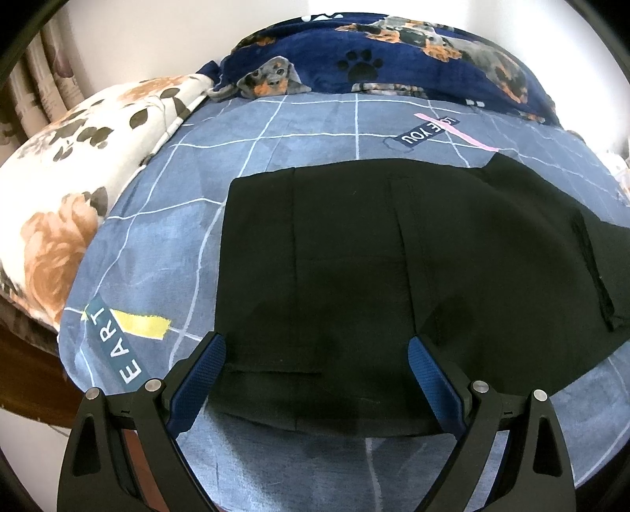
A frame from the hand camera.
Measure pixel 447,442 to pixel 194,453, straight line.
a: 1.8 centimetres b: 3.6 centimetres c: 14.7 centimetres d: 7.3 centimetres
c
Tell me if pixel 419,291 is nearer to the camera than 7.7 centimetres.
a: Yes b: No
b
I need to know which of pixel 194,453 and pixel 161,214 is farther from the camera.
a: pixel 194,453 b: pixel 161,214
b
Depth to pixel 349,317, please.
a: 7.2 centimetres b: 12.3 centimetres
b
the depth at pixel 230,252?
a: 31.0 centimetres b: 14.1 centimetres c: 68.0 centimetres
b
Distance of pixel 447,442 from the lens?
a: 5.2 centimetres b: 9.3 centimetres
b
